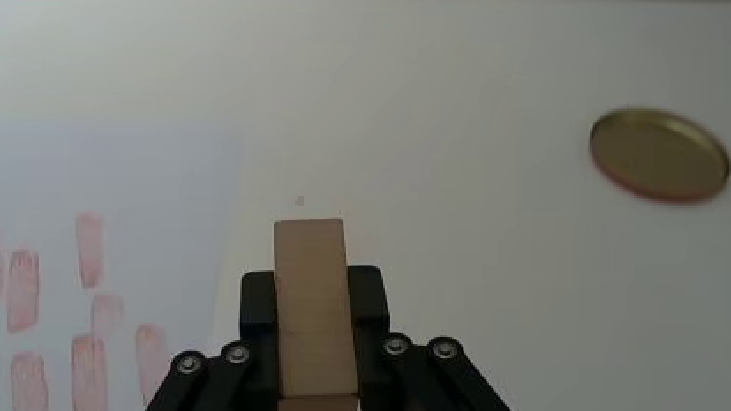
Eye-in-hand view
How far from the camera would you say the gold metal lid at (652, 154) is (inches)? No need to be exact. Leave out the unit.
14
